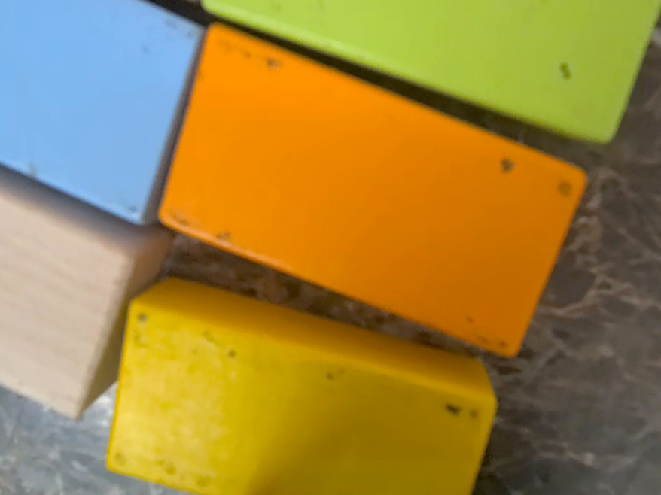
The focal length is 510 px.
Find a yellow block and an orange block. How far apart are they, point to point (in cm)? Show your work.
Yellow block: pixel (303, 420), depth ≈ 8.0 cm
Orange block: pixel (373, 195), depth ≈ 7.4 cm
Difference in the image plane ≈ 3.5 cm
Depth difference = 8.0 − 7.4 = 0.6 cm
Total distance = √(difference in the image plane² + depth difference²) = √(3.5² + 0.6²) = 3.6 cm
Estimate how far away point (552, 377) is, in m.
0.093
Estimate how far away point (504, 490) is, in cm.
9.2
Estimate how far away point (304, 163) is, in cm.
7.3
